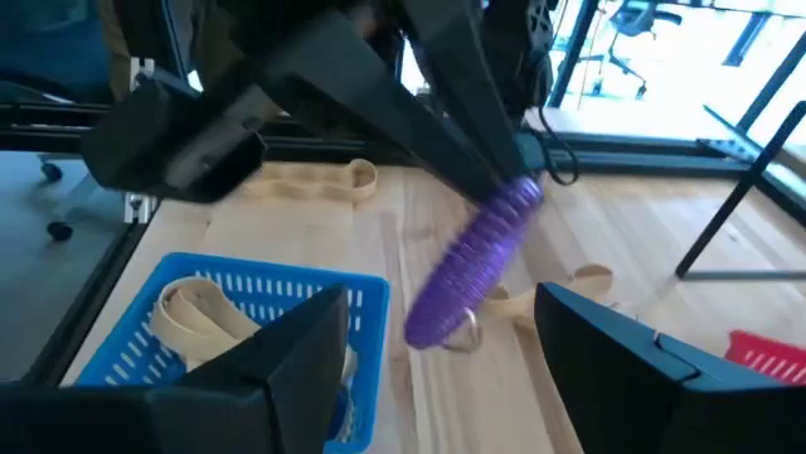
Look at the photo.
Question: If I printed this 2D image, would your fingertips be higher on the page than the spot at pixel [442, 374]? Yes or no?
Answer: Yes.

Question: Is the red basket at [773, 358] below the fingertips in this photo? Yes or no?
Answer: Yes.

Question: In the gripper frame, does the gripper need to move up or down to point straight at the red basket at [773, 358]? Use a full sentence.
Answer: In the gripper frame, pointing straight at the red basket at [773, 358] requires the gripper to move down.

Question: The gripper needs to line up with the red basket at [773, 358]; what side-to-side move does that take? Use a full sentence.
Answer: The lateral offset of the red basket at [773, 358] from the gripper fingertips is 24.2 cm to the right.

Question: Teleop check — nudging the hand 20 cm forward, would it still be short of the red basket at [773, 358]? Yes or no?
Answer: No.

